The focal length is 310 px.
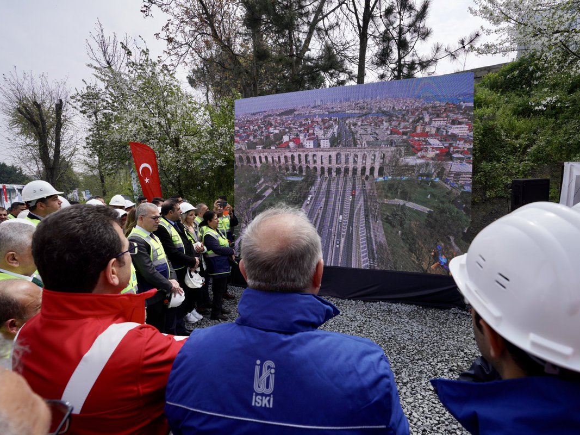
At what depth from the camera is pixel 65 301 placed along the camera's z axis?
111 cm

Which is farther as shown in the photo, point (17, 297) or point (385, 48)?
point (385, 48)

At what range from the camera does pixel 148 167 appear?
7204mm

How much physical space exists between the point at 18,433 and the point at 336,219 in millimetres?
5950

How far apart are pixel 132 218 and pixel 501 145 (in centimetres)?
1004

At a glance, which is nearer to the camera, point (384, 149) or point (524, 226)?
point (524, 226)

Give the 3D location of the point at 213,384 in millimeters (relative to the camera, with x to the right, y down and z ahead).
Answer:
(-237, 521, 977)

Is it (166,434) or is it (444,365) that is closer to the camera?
(166,434)

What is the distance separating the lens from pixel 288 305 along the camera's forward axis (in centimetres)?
103

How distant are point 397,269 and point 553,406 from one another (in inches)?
206

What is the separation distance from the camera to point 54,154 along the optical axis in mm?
12507

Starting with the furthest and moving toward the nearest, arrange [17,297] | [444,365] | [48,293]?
1. [444,365]
2. [17,297]
3. [48,293]

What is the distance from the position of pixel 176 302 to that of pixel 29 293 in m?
1.98

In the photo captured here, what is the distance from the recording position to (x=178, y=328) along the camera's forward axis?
4.26 metres

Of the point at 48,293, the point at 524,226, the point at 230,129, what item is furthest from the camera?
the point at 230,129

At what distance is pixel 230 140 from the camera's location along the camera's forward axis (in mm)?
12052

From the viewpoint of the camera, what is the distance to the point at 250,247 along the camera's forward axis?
1150mm

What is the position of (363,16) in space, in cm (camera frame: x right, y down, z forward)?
(211, -574, 883)

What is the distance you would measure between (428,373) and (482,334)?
3.09m

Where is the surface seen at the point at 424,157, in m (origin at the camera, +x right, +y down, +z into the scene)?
(2.36, -1.05, 5.38)

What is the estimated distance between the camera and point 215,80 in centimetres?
1513

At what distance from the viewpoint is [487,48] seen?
849 cm

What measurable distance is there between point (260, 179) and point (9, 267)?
5.31 metres
